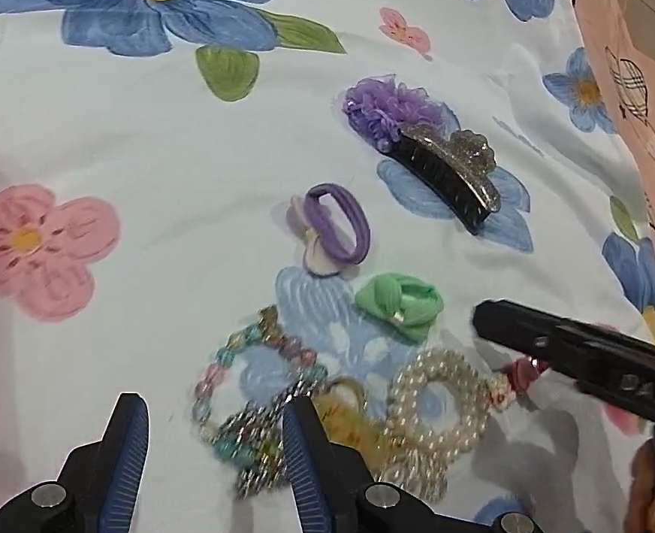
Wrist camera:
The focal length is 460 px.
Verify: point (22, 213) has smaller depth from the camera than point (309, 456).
no
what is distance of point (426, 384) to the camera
0.232 m, roughly.
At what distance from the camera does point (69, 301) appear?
0.179 m or so.
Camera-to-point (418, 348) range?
Estimated at 0.246 m.
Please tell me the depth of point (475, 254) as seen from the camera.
0.311 m or so.
